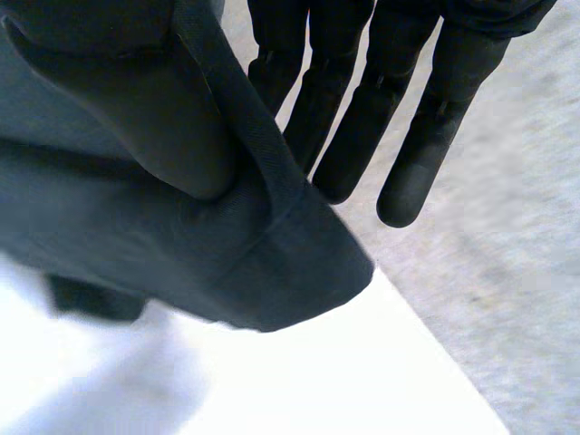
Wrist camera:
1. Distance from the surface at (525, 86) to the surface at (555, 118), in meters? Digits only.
0.064
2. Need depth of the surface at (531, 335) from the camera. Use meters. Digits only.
0.572
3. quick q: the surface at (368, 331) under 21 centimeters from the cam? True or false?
false
